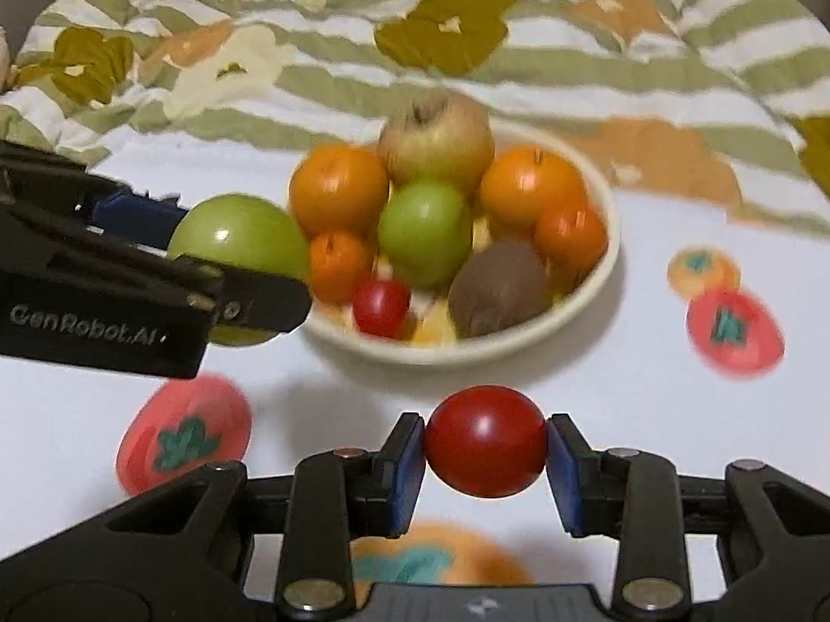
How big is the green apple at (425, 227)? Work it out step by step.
Real span ≈ 5.7 cm
Opposite edges: (425, 181), (425, 288)
Span in the image = 288 - 181 = 107 px
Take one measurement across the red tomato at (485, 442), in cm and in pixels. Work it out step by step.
Real span ≈ 2.7 cm
Opposite edges: (485, 386), (485, 497)
Span in the image = 497 - 386 = 111 px
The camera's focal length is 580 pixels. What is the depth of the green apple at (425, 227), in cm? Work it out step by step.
Depth = focal length × real span / span in the image = 580 × 5.7 / 107 = 30.9 cm
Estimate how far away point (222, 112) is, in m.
0.823
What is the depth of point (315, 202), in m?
0.310
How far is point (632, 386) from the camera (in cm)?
27.8
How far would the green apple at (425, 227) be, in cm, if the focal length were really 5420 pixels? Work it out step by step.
Depth = focal length × real span / span in the image = 5420 × 5.7 / 107 = 288.7 cm
